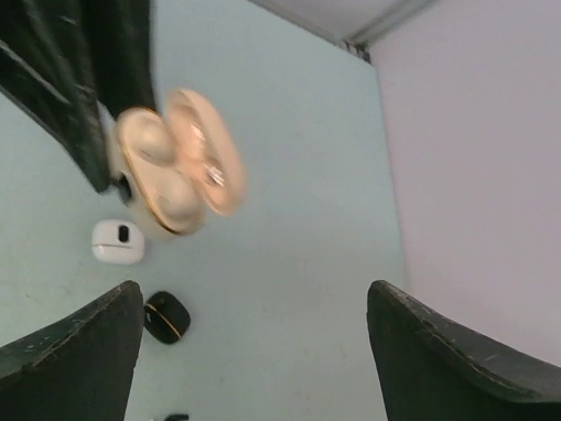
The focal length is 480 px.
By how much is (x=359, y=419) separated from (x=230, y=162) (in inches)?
22.46

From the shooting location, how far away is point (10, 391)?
6.8cm

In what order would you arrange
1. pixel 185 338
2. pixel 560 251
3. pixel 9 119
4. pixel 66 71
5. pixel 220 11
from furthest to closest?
pixel 220 11 → pixel 560 251 → pixel 185 338 → pixel 9 119 → pixel 66 71

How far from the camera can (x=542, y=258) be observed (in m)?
0.660

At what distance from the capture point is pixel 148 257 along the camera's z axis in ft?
1.653

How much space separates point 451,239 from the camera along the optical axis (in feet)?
2.515

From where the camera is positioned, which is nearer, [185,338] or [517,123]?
[185,338]

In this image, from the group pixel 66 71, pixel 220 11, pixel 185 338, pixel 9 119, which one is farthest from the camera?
pixel 220 11

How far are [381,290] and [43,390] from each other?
0.090m

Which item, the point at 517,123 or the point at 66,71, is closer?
the point at 66,71

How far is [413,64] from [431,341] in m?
0.856

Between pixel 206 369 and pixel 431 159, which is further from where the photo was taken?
pixel 431 159

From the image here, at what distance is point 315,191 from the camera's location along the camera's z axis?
2.347 ft

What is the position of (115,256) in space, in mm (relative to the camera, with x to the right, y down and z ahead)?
(-163, 45, 458)

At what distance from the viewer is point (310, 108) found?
762 mm

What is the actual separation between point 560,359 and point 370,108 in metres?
0.498

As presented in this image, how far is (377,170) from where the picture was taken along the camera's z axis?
32.99 inches

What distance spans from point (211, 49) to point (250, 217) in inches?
9.41

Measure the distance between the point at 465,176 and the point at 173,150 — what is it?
0.671m

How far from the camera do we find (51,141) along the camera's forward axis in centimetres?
46.8

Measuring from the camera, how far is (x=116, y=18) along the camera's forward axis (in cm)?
18.2

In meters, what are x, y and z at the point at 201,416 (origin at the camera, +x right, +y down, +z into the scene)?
(-0.085, 0.219, 0.492)

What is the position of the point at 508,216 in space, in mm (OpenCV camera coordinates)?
(330, 10, 705)
